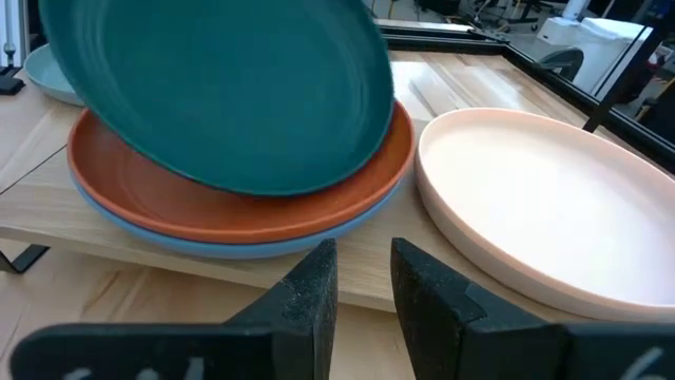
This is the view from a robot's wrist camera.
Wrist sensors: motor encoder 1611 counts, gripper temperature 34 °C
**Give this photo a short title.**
Colorful plates on wood

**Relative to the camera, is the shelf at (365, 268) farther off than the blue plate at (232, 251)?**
Yes

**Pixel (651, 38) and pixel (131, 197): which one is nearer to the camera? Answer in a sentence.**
It's pixel (131, 197).

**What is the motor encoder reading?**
The motor encoder reads 1611 counts.

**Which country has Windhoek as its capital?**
Windhoek is the capital of Namibia.

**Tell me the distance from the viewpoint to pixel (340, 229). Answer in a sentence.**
It's roughly 163mm from the lens.

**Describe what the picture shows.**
A black gripper is in front of a raised wooden surface holding several round plates, including dark green, orange, light blue and pale pink ones.

